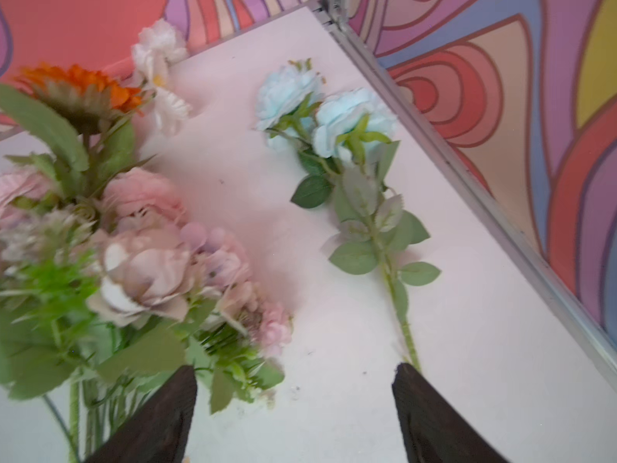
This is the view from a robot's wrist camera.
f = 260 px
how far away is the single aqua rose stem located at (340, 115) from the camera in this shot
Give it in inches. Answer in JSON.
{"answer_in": 9.3}
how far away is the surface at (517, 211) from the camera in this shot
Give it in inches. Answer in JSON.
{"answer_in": 10.8}
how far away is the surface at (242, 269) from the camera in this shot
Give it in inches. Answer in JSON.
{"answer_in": 7.6}
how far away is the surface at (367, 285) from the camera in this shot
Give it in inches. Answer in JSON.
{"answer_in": 9.4}
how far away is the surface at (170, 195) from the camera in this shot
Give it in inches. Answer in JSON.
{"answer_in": 9.4}
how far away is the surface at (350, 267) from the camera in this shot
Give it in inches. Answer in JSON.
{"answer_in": 8.6}
